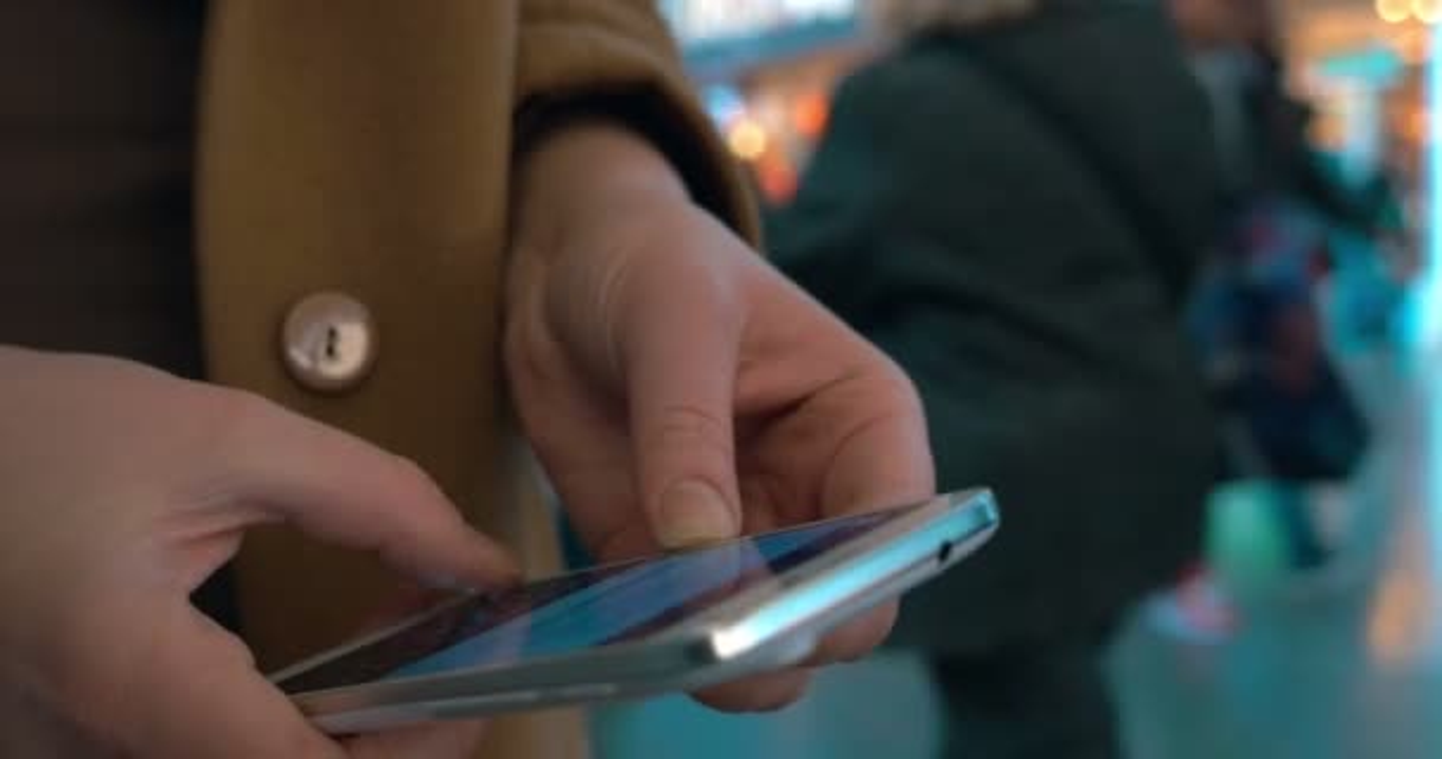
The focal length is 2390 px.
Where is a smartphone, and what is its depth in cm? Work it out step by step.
Pixel: (634, 620)
Opposite edges: (300, 705), (990, 534)
Apparent size = √((990 - 300)² + (705 - 534)²) = 711 px
True size ≈ 13.5 cm
Depth = focal length × true size / apparent size = 2390 × 13.5 / 711 = 45.4 cm
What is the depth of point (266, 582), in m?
0.588
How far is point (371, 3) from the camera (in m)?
0.599
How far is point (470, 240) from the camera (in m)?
0.615
